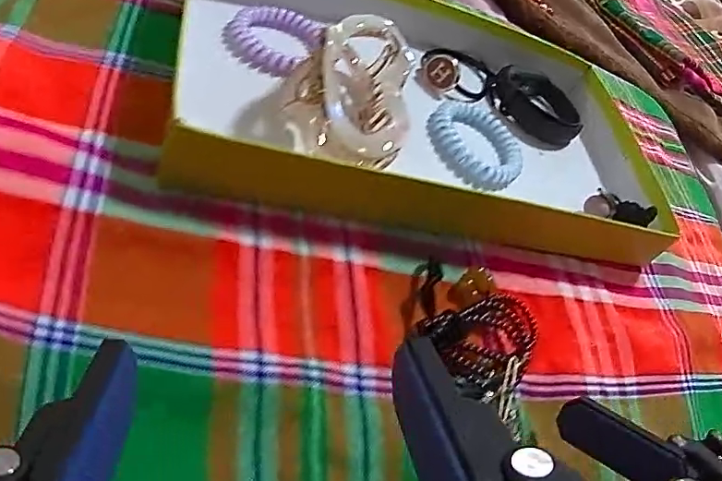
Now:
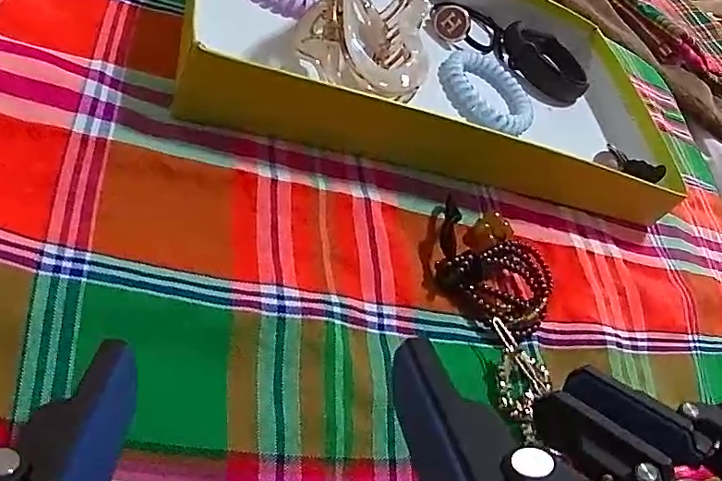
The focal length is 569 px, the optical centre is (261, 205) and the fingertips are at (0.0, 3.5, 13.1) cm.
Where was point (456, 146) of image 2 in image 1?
[438, 206]
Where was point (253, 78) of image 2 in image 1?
[234, 151]
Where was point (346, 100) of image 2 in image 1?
[326, 169]
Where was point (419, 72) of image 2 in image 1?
[401, 134]
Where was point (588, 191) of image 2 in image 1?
[577, 240]
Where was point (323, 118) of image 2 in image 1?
[304, 186]
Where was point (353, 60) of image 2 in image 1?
[333, 126]
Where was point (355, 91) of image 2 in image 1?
[334, 161]
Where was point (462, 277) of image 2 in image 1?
[441, 337]
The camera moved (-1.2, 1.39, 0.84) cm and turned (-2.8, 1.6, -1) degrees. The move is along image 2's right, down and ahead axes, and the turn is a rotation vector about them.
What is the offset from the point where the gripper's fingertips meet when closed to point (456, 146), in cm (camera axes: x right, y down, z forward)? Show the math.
In image 1: (438, 206)
Lens distortion: too large to triangulate
Estimated depth ≈ 21.5 cm
Right of the camera ≈ 7.7 cm
Down from the camera ≈ -2.3 cm
From the fingertips = (right, down, depth) − fingertips = (7.7, -2.3, 21.5) − (0.0, 3.5, 13.1) = (7.7, -5.8, 8.4) cm
Between the fingers? no
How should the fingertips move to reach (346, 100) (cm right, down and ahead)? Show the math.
In image 1: (326, 169)
Lens distortion: small
With the camera's turn undone = (326, 169) rotated by (2.8, -1.6, 1) degrees = (311, 142)
Disparity in y = 142 − 100 = 42 px
Pixels from centre = 142 − 205 = -63 px
Depth = (focal length × move down − pixels from centre × move ahead) ÷ disparity = (569 × 1.39 − (-63) × 0.84) ÷ 42 = (790.91 − (-52.92)) ÷ 42 = 843.83 ÷ 42 = 20.1 cm
Right of the camera = (x − centre x) × depth ÷ focal length = (346 − 261) × 20.1 ÷ 569 = 3.0 cm
Down from the camera = (y − centre y) × depth ÷ focal length = (100 − 205) × 20.1 ÷ 569 = -3.7 cm
From the fingertips = (right, down, depth) − fingertips = (3.0, -3.7, 20.1) − (0.0, 3.5, 13.1) = (3.0, -7.2, 7.0) cm
Between the fingers? no
